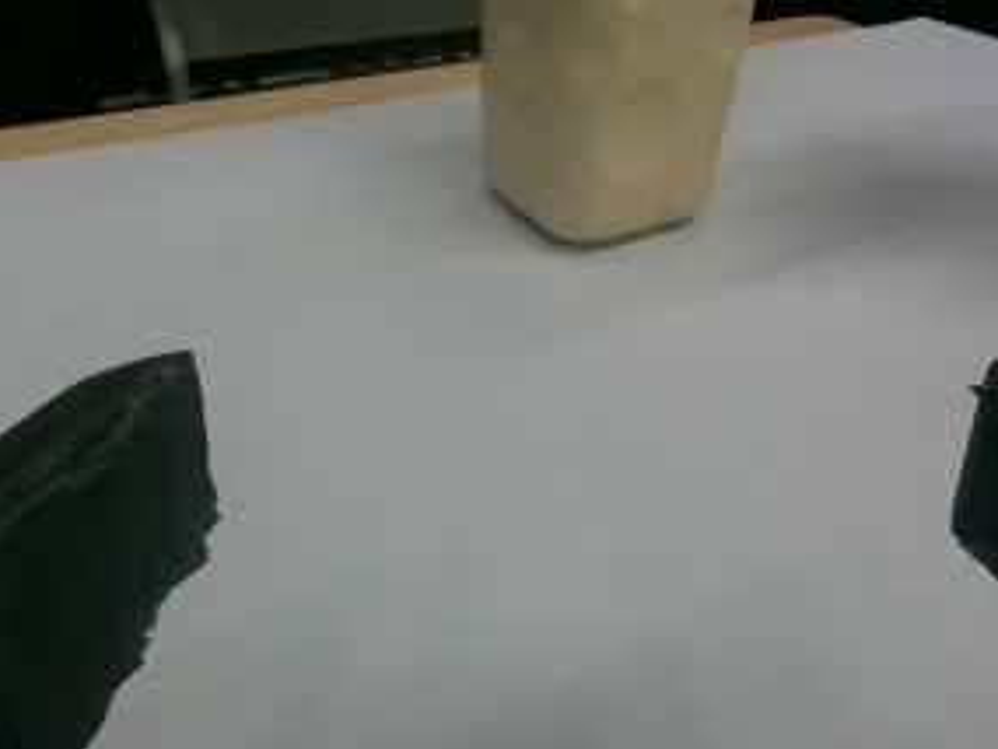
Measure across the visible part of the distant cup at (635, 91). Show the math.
Actual size ≈ 9.9 cm
Edges: (481, 91), (733, 91)
Apparent size = 733 - 481 = 252 px
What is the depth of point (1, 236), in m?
0.302
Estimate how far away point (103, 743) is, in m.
0.152
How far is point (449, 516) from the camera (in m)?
0.201
